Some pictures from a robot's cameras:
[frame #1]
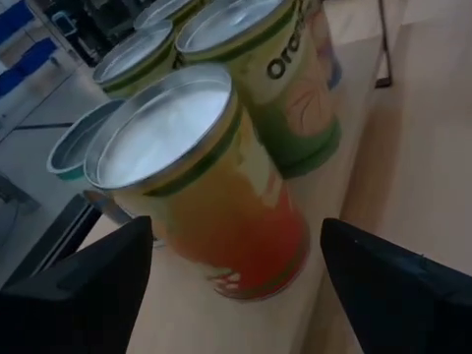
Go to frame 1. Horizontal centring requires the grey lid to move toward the right.
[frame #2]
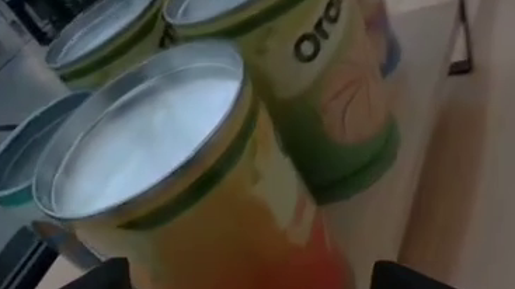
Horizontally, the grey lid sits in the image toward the left.
